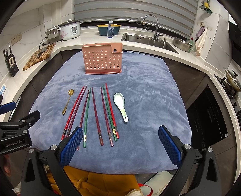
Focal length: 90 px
Input: Which is the closer of the two, the point at <144, 128> or the white ceramic spoon at pixel <121, 105>?
Output: point at <144, 128>
Input: In this picture, how far from the camera is the pink perforated utensil holder at pixel <102, 58>? [inches] Digits only.
Output: 15.4
Input: need distance the blue-grey cloth at pixel <150, 90> to the gold flower-bowl spoon at pixel <68, 101>
[inches] Digits only.
Output: 13.7
